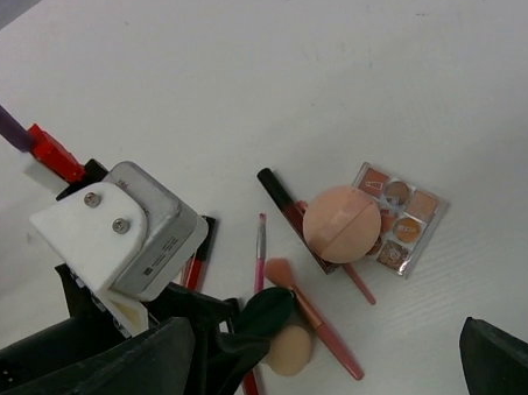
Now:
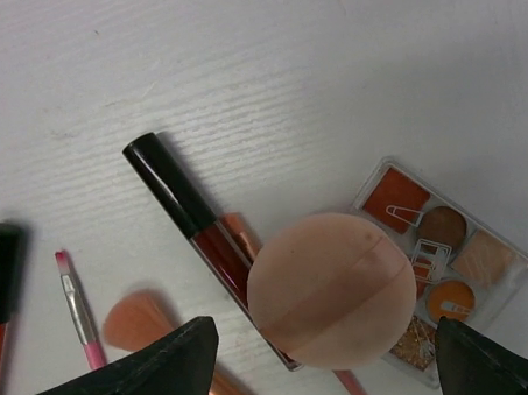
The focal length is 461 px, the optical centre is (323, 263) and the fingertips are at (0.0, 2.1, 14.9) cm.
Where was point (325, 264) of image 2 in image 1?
[333, 206]
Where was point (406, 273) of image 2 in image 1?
[372, 206]
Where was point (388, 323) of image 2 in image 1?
[365, 231]
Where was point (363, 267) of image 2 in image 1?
[350, 205]
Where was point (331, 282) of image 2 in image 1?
[335, 214]
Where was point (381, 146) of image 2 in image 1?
[363, 158]
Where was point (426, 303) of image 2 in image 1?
[393, 231]
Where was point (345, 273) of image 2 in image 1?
[341, 209]
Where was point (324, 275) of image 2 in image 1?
[332, 211]
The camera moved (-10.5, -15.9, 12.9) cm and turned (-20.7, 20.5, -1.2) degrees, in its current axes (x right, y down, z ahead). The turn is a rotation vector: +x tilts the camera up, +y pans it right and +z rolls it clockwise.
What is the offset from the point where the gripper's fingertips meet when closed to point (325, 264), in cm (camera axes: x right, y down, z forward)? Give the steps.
In image 1: (333, 206)
Lens distortion: small
Without the rotation = (333, 206) rotated by (20.7, -20.5, 1.2) degrees = (154, 7)
Disparity in y = 7 - 264 = -257 px
Pixels from centre = 7 - 263 = -256 px
Depth = (focal length * move down - pixels from centre * move ahead) / disparity = (461 * (-15.9) - (-256) * 12.9) / (-257) = (-7329.9 - (-3302.4)) / (-257) = -4027.5 / (-257) = 15.7 cm
Right of the camera = (x - centre x) * depth / focal length = (325 - 323) * 15.7 / 461 = 0.1 cm
Down from the camera = (y - centre y) * depth / focal length = (264 - 263) * 15.7 / 461 = 0.0 cm
Offset = (right, down, depth) - fingertips = (0.1, 0.0, 15.7) - (0.0, 2.1, 14.9) = (0.1, -2.1, 0.8) cm
If I closed now, would that point be between the fingertips? no
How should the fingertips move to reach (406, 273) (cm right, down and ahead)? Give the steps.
In image 1: (372, 206)
Lens distortion: small
Without the rotation = (372, 206) rotated by (20.7, -20.5, 1.2) degrees = (201, 13)
Disparity in y = 13 - 273 = -260 px
Pixels from centre = 13 - 263 = -250 px
Depth = (focal length * move down - pixels from centre * move ahead) / disparity = (461 * (-15.9) - (-250) * 12.9) / (-260) = (-7329.9 - (-3225)) / (-260) = -4104.9 / (-260) = 15.8 cm
Right of the camera = (x - centre x) * depth / focal length = (406 - 323) * 15.8 / 461 = 2.8 cm
Down from the camera = (y - centre y) * depth / focal length = (273 - 263) * 15.8 / 461 = 0.3 cm
Offset = (right, down, depth) - fingertips = (2.8, 0.3, 15.8) - (0.0, 2.1, 14.9) = (2.8, -1.8, 0.9) cm
If I closed now, would that point be between the fingertips? no
